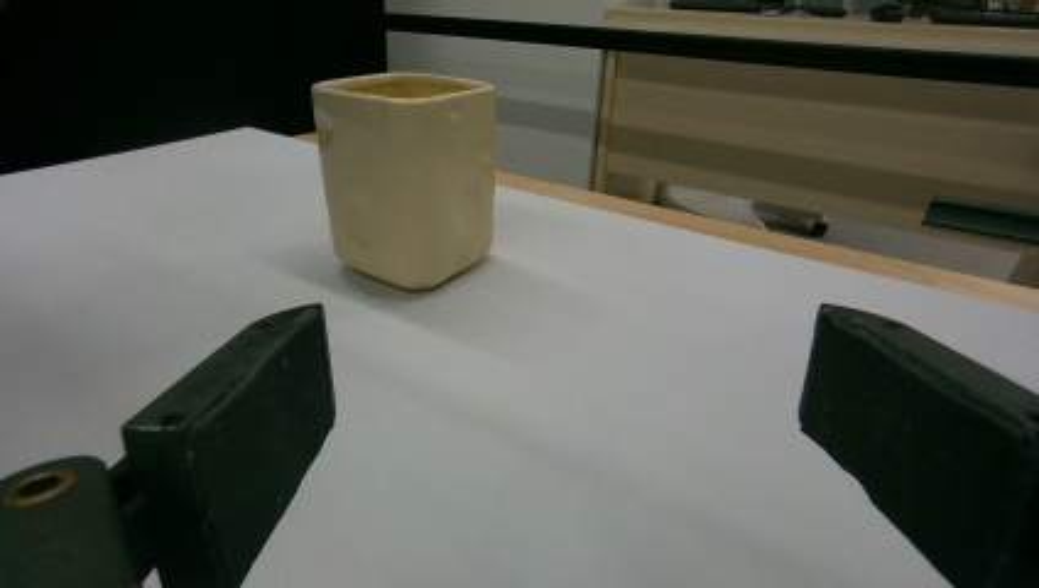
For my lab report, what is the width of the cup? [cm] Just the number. 9.6
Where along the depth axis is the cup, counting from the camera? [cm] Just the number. 27.2
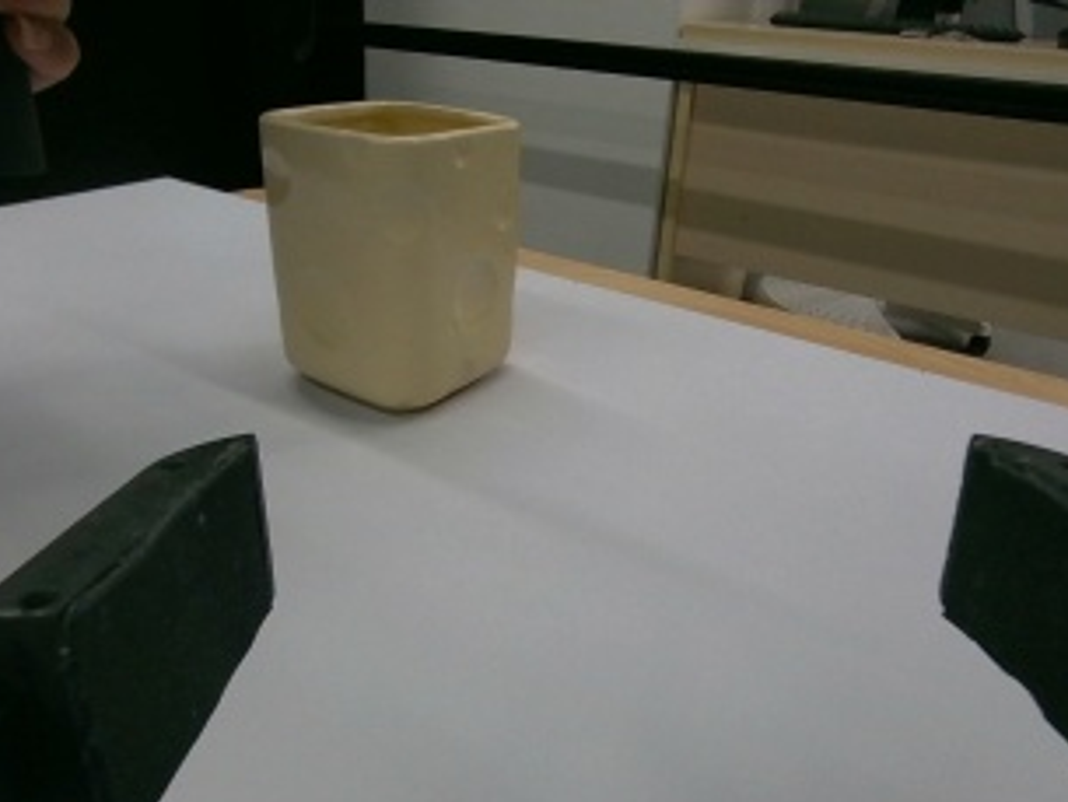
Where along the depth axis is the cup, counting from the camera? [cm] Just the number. 27.3
